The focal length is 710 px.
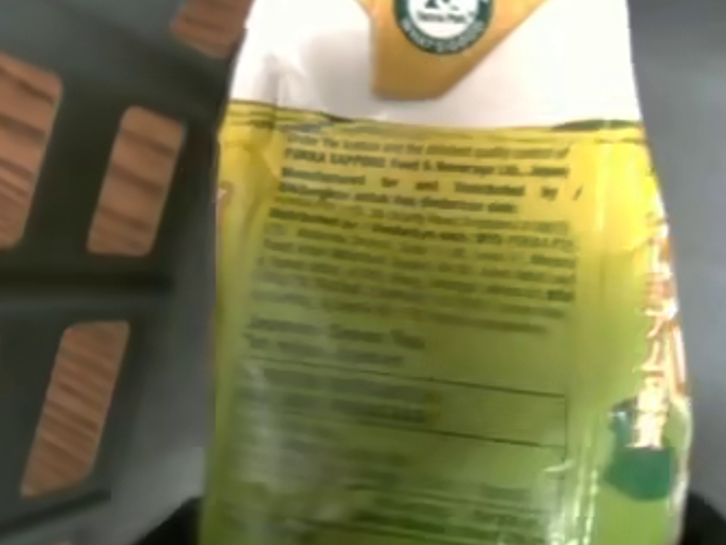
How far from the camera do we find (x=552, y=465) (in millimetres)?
60

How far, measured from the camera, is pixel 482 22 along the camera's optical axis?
63 millimetres

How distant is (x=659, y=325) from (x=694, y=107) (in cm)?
5.6

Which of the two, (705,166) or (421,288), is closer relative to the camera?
(421,288)

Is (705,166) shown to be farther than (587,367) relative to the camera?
Yes

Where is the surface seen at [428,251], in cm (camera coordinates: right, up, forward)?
(0.6, 0.2, 6.2)

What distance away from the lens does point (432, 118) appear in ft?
0.21

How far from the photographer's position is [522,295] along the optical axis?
0.06 meters

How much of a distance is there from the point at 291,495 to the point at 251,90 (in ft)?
0.12

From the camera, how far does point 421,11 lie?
64 millimetres

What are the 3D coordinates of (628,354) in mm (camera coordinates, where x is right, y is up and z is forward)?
(23, -7, 59)

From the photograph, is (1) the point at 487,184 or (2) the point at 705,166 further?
(2) the point at 705,166

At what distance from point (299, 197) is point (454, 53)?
1.9 centimetres

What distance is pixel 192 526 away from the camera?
85 mm

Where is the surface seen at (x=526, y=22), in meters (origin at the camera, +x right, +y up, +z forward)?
(0.015, 0.022, 0.062)

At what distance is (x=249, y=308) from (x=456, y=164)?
2.3 centimetres

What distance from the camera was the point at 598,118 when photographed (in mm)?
61

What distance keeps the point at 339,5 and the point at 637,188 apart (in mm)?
32

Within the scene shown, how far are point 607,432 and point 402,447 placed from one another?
0.059 feet

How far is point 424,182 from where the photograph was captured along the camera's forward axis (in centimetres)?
6.3

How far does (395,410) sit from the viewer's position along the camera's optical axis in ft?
0.20
